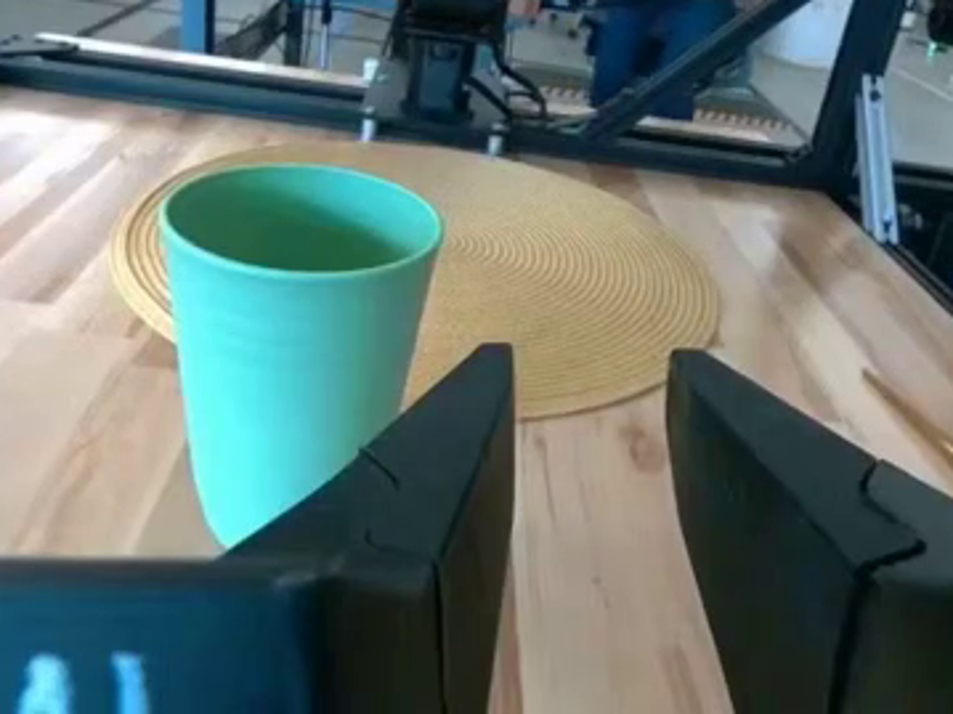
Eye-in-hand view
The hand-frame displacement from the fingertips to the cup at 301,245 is 97 mm left, 56 mm down and 211 mm forward.
